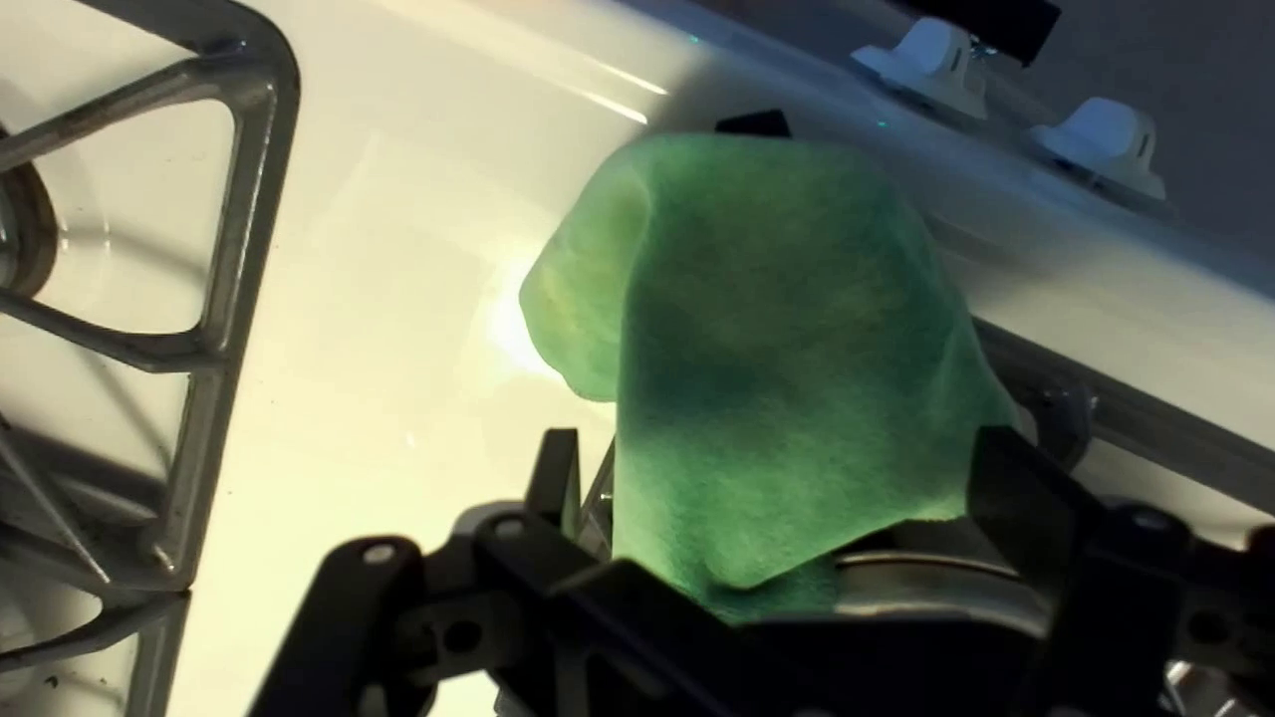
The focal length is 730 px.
Along the camera's viewing axis, the green towel is 159 millimetres out.
The green towel is approximately 81 millimetres in width.
